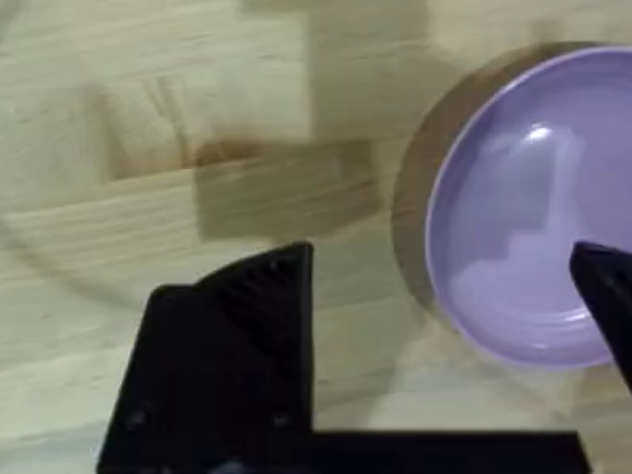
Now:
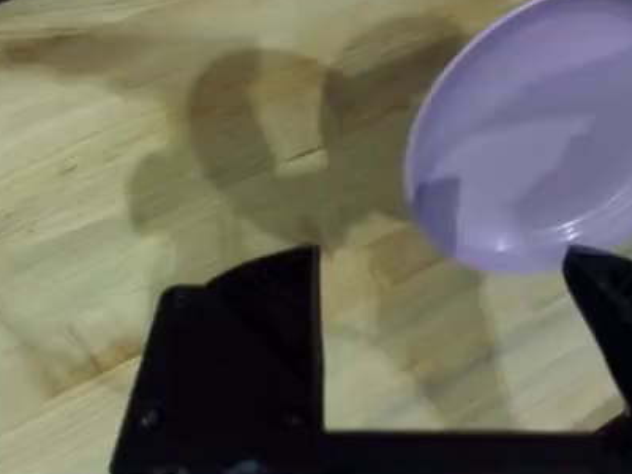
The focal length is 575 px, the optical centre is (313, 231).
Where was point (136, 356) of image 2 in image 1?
[243, 157]
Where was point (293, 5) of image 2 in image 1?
out of view
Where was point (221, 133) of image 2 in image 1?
out of view
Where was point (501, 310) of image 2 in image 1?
out of view
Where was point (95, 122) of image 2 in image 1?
out of view
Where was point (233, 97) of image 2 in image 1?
out of view
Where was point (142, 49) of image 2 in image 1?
out of view
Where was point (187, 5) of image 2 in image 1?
out of view
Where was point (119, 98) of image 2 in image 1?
out of view
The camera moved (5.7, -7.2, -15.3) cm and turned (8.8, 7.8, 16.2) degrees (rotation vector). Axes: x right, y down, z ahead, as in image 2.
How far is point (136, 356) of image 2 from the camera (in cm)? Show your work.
Match in image 1: (243, 157)
Lens distortion: small
With the camera's turn undone = (243, 157) rotated by (-8.8, -7.8, -16.2) degrees = (157, 278)
Disparity in y = 278 - 356 = -78 px
Pixels from centre = 278 - 231 = 47 px
Depth = (focal length × move down - pixels from centre × move ahead) / disparity = (575 × (-7.2) - 47 × (-15.3)) / (-78) = (-4140 - (-719.1)) / (-78) = -3420.9 / (-78) = 43.9 cm
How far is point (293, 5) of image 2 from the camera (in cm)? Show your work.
Match in image 1: out of view, so can't triangulate
Estimated depth ≈ 44.4 cm
